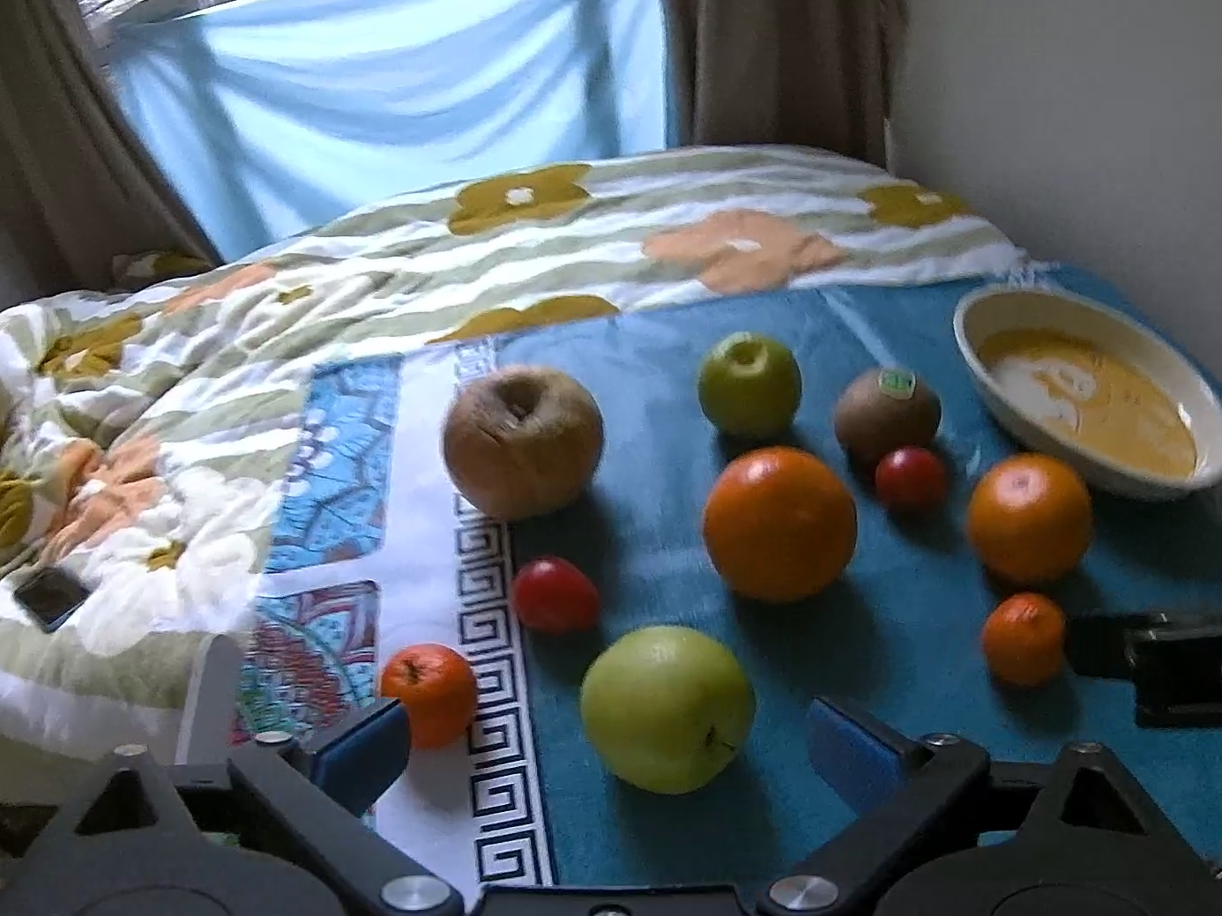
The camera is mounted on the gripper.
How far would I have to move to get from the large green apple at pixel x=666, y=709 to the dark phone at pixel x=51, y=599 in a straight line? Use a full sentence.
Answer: The 3D distance between the large green apple and the dark phone comes to 788 millimetres.
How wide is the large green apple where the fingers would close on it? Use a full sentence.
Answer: Measured across, the large green apple comes to 54 millimetres.
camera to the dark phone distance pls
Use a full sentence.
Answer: The dark phone is at a depth of 575 millimetres.
